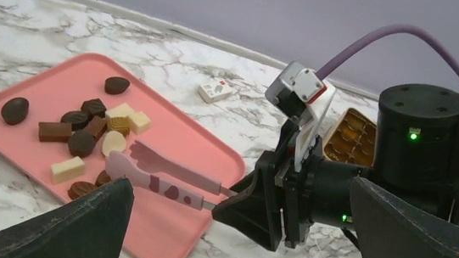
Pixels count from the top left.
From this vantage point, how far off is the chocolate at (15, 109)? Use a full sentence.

From where the picture was taken, the chocolate at (15, 109) is about 0.435 m away.

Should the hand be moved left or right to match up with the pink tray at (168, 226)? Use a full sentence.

Relative to the end effector, the pink tray falls on the left.

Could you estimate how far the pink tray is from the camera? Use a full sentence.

The pink tray has a depth from the camera of 0.449 m.

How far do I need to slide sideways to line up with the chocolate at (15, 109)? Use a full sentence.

The lateral offset of the chocolate at (15, 109) from the gripper fingertips is 0.281 m to the left.

